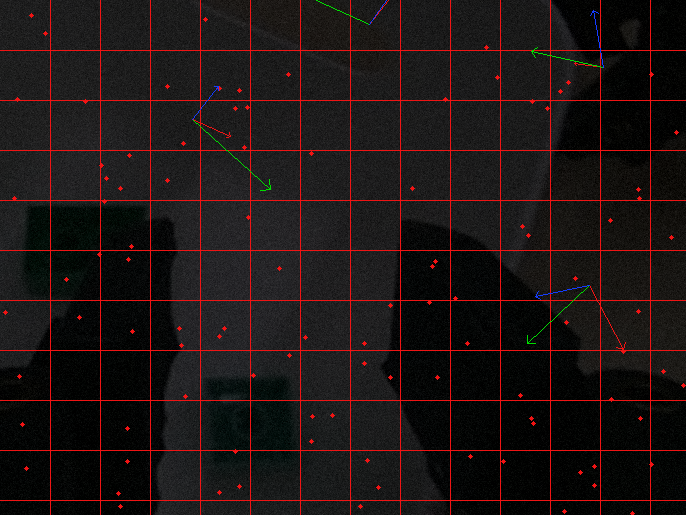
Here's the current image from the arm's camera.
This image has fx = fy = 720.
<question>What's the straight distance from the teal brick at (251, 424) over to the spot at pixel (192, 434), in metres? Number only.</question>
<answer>0.028</answer>
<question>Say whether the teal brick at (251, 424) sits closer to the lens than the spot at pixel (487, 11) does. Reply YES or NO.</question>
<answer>NO.</answer>
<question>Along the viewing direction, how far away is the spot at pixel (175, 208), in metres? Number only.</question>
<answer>0.310</answer>
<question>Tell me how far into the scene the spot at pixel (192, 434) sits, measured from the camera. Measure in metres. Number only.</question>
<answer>0.268</answer>
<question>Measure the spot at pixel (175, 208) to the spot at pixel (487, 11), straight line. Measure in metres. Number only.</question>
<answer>0.158</answer>
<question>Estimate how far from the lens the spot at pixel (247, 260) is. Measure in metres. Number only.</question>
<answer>0.306</answer>
